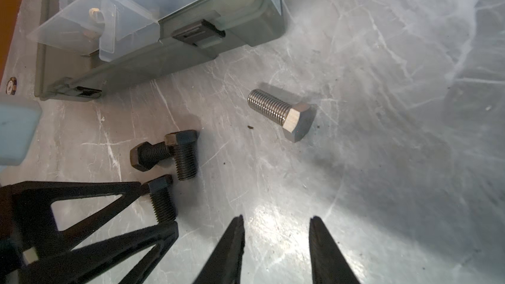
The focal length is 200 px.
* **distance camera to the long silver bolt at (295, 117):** 12.8 cm
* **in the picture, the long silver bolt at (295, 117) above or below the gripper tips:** above
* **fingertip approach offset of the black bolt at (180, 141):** 8.1 cm
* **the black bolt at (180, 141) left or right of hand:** left
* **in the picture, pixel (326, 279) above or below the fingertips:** below
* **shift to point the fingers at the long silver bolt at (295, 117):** right: 1.4 cm, up: 2.7 cm
